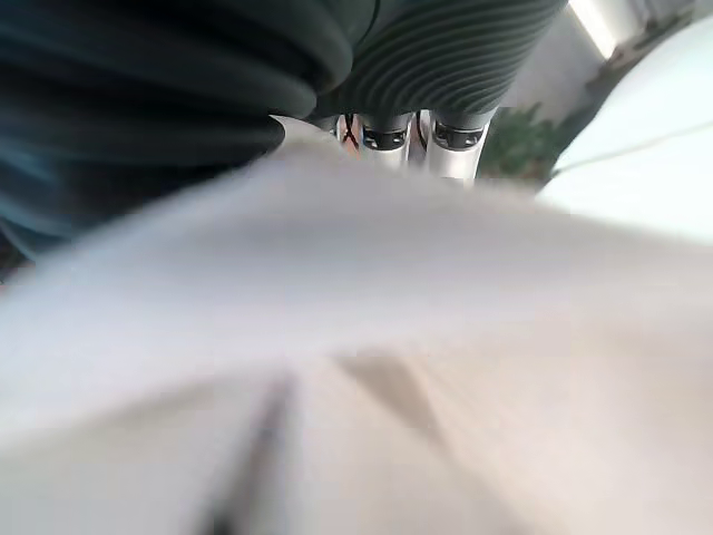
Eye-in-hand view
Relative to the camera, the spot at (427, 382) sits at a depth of 6.3 centimetres.
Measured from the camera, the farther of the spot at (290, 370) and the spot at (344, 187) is the spot at (344, 187).
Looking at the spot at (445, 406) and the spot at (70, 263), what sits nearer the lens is the spot at (445, 406).
